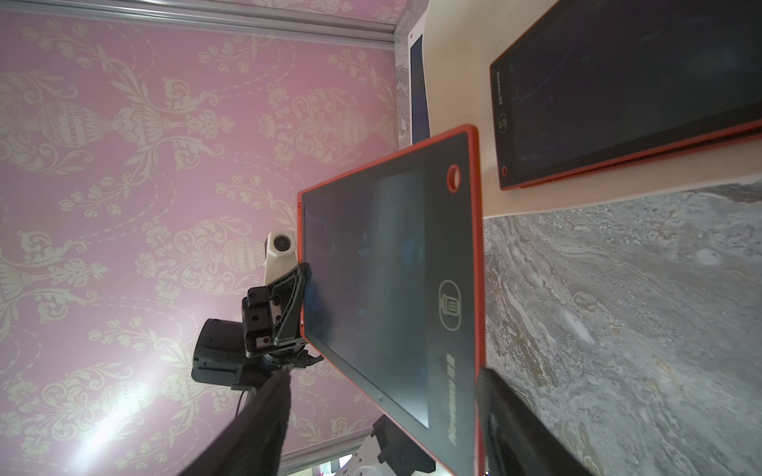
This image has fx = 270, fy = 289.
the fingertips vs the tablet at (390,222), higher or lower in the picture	Lower.
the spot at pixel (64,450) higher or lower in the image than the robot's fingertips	Lower.
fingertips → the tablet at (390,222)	91 millimetres.
